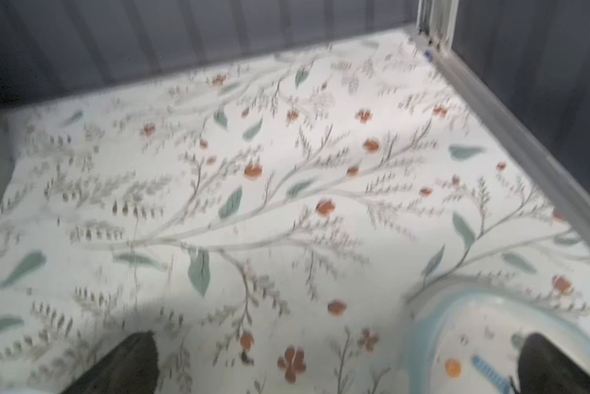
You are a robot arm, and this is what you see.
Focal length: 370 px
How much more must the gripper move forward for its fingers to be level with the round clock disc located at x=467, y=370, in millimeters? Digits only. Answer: 52
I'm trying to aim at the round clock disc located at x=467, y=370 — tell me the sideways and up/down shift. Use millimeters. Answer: 66 to the right, 87 down
